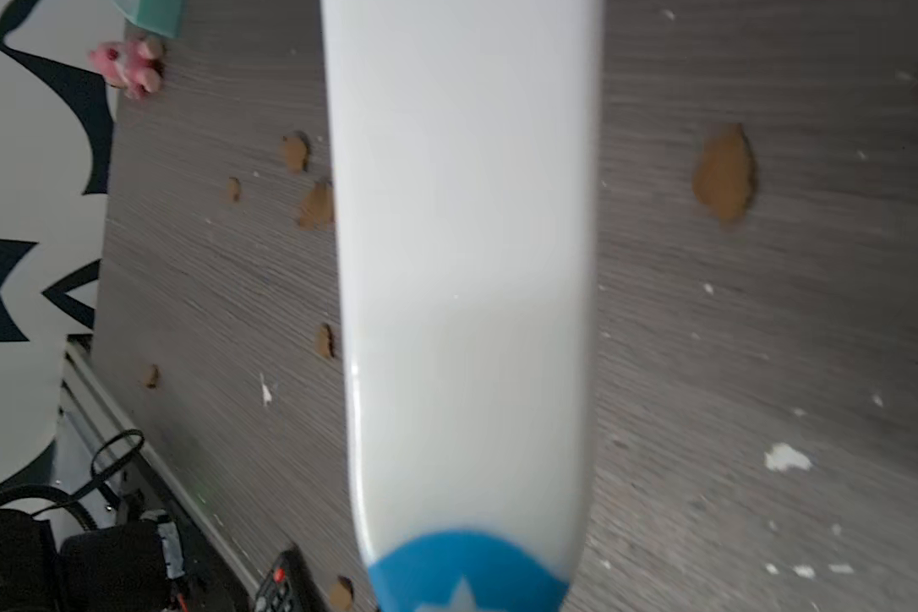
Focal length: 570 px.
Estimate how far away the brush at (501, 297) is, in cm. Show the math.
True span ≈ 2.8 cm
Opposite edges: (340, 297), (593, 297)
Apparent span = 593 - 340 = 253 px
Depth = focal length * true span / apparent span = 570 * 2.8 / 253 = 6.3 cm
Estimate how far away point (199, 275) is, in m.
0.41
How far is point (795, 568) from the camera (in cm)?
15.7
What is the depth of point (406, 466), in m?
0.07
